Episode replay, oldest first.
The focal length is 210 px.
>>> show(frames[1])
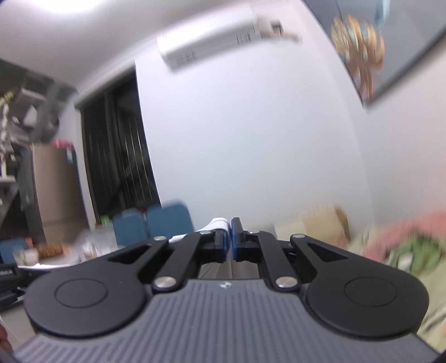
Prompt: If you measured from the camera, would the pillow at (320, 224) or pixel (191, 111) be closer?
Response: pillow at (320, 224)

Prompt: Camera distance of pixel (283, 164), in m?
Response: 1.42

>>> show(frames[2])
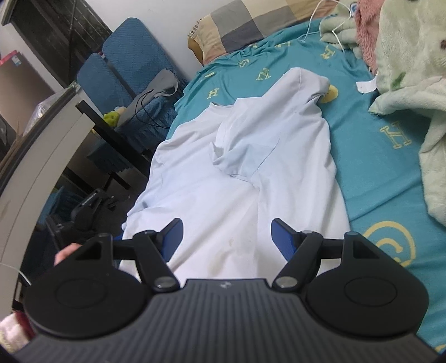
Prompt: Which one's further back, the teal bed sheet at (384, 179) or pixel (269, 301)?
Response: teal bed sheet at (384, 179)

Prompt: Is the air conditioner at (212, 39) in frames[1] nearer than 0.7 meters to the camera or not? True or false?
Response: false

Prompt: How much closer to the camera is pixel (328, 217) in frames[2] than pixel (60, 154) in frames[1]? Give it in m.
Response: 1.42

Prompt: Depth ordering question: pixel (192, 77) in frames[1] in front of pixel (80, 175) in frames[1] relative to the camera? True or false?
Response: true

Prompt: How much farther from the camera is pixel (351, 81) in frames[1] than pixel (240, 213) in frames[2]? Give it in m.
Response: 0.80

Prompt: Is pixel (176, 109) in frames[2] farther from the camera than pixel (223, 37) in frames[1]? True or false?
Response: false

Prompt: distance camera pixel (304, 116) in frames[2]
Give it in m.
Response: 0.29

